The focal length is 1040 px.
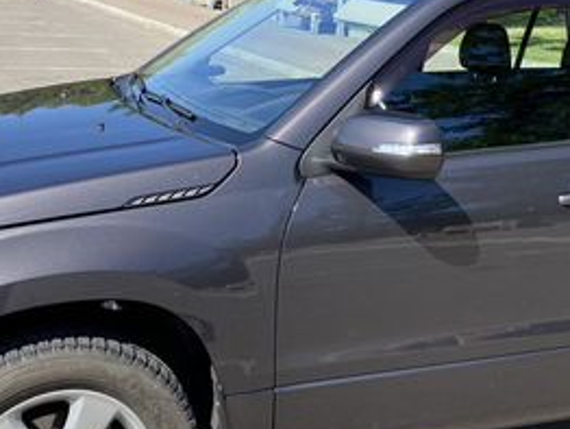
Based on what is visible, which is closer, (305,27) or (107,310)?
(107,310)

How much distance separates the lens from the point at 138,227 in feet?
9.24

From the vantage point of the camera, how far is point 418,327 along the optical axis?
10.3 feet

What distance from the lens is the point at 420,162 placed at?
9.19 feet

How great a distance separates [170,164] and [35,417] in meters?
0.76

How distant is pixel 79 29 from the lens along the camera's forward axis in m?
20.1

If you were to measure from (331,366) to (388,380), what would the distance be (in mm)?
190

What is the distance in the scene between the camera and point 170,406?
116 inches

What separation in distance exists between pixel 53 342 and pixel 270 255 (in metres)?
0.62

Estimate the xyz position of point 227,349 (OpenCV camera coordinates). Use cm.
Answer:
(-16, 37, 295)

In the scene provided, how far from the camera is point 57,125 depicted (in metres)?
3.41

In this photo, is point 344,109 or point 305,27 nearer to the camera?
point 344,109

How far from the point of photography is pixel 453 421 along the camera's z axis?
3292 millimetres

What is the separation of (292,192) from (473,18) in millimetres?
893

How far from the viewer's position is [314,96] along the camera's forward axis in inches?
120

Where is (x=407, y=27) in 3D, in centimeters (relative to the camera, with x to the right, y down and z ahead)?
(38, -58, 317)

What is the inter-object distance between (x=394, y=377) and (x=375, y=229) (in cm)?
46

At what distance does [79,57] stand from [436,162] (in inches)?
519

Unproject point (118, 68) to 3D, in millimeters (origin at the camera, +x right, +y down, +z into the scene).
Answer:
(-2305, -2028, 14512)

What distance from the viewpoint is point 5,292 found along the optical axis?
8.88 ft

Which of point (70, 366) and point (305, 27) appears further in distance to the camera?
point (305, 27)
